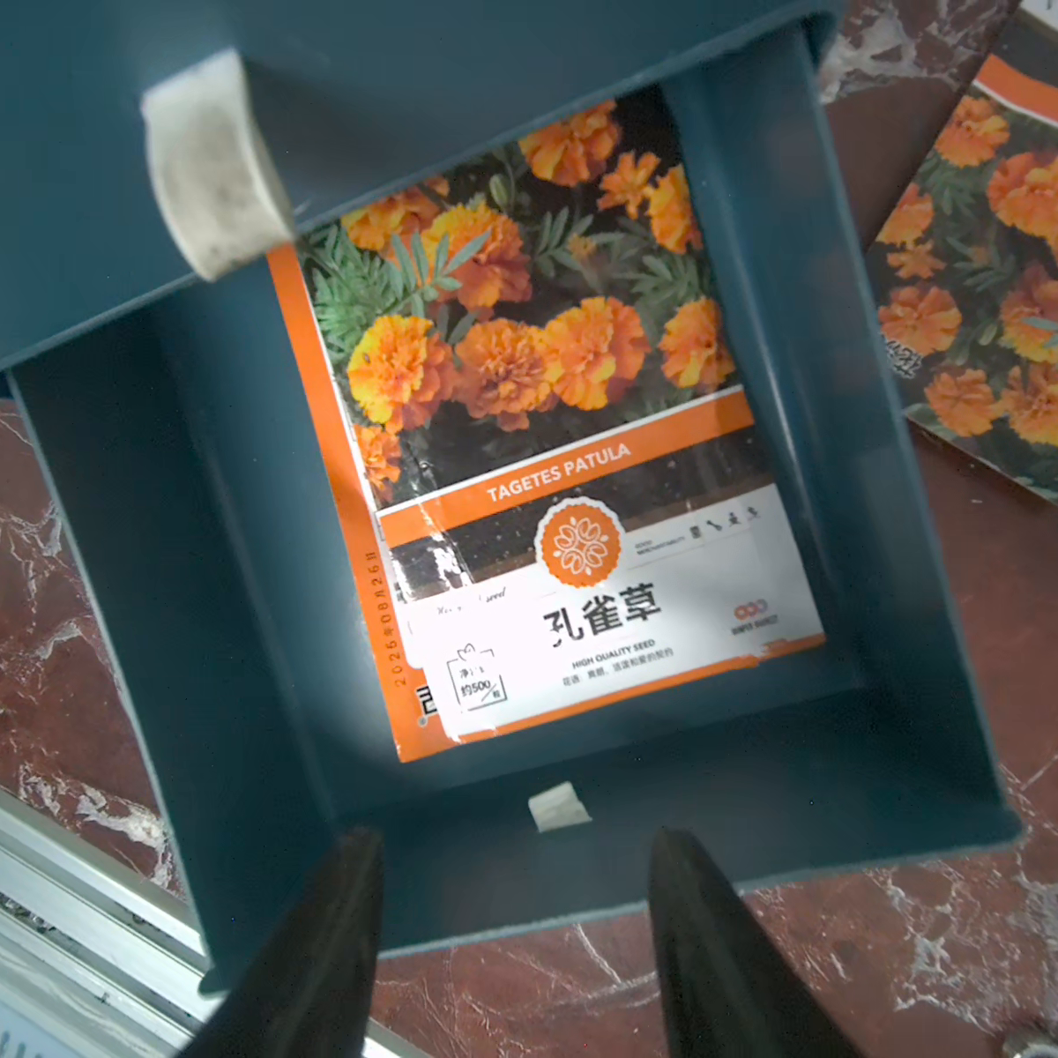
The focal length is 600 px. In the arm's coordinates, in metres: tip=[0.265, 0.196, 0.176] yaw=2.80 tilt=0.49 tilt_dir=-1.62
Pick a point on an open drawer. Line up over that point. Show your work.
Open drawer: pixel (863, 514)
Spot straight below the gripper: (558, 705)
Error right in the picture ≈ 0.074 m
Error up in the picture ≈ 0.053 m
Picture right, in the arm's axes = (cos(yaw), sin(yaw)) = (cos(2.80), sin(2.80)) = (-0.942, 0.335)
Picture up, in the arm's axes = (-sin(yaw), cos(yaw)) = (-0.335, -0.942)
Move = error right * picture right + error up * picture up = 0.074 * (-0.942, 0.335) + 0.053 * (-0.335, -0.942) = (-0.087, -0.025) m
Goal = tip + move = (0.265, 0.196) + (-0.087, -0.025) = (0.178, 0.171) m
Length of the move = sqrt((-0.087)^2 + (-0.025)^2) = 0.091 m
Lined up already (within 0.02 m)? 0.091 >= 0.02, so no
